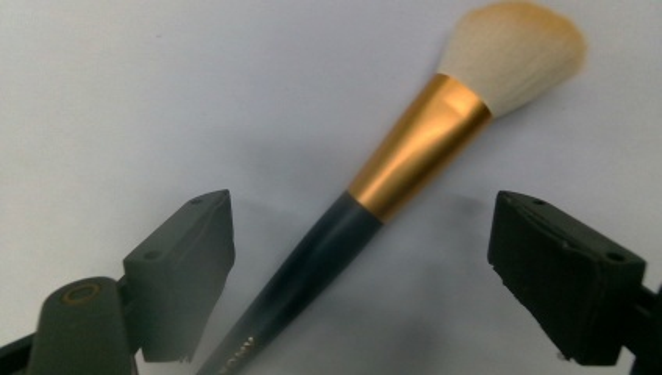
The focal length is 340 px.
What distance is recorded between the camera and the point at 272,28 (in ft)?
0.380

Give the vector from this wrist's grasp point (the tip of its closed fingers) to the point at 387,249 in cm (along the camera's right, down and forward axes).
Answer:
(1.1, 1.5, 0.6)

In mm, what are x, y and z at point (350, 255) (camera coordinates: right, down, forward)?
(6, 22, 108)

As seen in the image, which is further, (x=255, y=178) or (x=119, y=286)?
(x=255, y=178)

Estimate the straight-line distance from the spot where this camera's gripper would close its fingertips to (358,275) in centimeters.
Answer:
2.6

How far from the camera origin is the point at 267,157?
119 mm

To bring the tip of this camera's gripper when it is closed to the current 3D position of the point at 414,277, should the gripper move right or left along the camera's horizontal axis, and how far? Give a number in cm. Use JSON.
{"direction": "right", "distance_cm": 2.1}

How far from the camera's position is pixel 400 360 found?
0.396 ft

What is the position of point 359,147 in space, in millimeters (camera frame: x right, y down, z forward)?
(10, -14, 117)

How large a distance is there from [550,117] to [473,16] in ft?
0.145

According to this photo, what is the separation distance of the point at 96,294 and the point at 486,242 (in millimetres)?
111

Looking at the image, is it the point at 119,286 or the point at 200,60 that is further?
the point at 200,60

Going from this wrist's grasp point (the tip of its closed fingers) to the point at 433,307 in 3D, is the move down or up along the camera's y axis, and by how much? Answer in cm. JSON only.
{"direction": "down", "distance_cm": 3.6}

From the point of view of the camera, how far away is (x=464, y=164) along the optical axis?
11.5 cm

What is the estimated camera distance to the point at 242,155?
0.391 feet

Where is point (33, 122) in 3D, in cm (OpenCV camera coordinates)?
(-10.8, -2.3, 12.2)

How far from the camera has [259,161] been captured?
119mm

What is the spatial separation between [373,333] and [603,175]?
0.312ft

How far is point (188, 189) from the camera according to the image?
0.397 ft

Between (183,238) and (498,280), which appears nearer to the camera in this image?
(183,238)

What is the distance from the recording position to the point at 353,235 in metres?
0.105

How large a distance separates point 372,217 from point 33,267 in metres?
0.127

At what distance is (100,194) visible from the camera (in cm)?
12.3

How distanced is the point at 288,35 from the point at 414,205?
73mm

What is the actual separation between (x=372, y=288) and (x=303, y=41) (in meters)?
0.089
